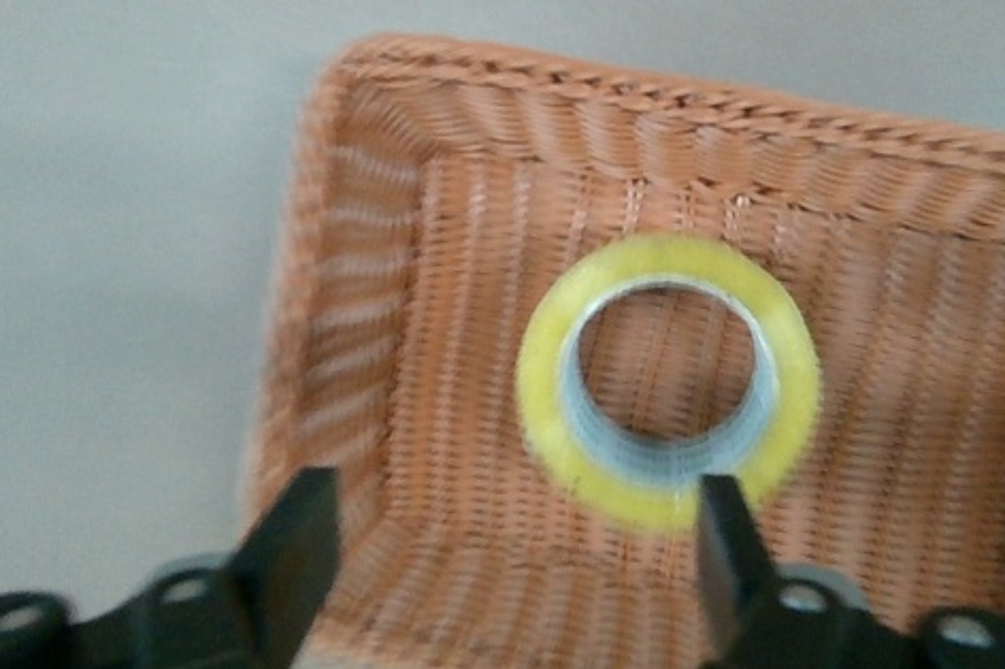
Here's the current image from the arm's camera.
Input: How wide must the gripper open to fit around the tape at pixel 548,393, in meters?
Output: 0.111 m
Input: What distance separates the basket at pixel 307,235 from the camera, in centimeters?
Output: 31.7 cm
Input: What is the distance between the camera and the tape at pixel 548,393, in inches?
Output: 12.3 in
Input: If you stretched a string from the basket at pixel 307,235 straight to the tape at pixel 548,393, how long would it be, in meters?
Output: 0.110 m
